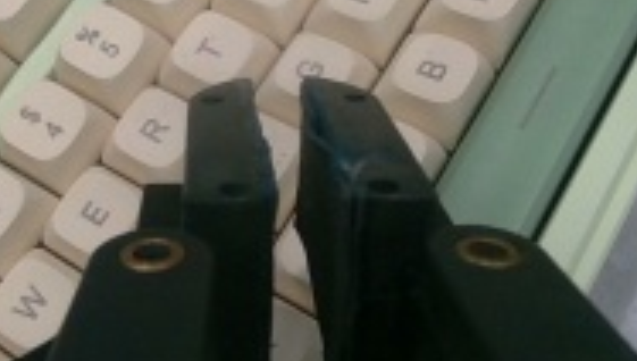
Given 10cm, is the spot at (625,284) nearer the camera than that? Reply YES or NO. NO
Which object, the spot at (410,117) or the spot at (509,308), has more distance to the camera? the spot at (410,117)
Tell me which of the spot at (424,117) and the spot at (376,148) sits nearer to the lens. the spot at (376,148)
What is the true 3D distance from the spot at (563,56) to the spot at (25,257)? roughly 10cm
Depth estimate for the spot at (25,257), please. roughly 12cm
